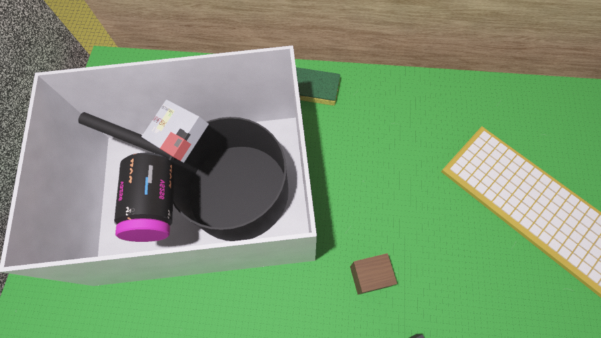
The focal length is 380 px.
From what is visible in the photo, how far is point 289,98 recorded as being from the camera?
72.0 cm

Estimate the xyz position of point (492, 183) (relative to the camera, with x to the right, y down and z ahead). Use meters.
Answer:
(0.362, 0.027, 0.713)

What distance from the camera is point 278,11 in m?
0.822

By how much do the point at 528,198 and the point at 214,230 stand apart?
56.6cm

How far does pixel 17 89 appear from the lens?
0.726 m

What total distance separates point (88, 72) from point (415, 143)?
59.6 centimetres

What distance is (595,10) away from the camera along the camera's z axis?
0.735 meters

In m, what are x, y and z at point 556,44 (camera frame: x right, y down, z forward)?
(0.560, -0.272, 0.829)

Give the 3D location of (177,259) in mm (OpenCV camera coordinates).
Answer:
(-172, 127, 528)

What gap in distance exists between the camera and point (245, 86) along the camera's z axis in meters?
0.667

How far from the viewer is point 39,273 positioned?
0.511 meters

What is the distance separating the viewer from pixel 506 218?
0.688m

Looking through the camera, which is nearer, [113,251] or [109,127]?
[109,127]

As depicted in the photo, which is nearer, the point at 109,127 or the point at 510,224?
the point at 109,127

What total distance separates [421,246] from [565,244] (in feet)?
0.811

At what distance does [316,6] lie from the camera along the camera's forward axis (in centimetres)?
79.7

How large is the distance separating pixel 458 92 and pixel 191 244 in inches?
24.60

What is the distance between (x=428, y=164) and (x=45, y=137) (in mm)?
666

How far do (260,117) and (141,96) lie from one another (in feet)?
0.740

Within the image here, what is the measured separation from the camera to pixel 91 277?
59.3 centimetres
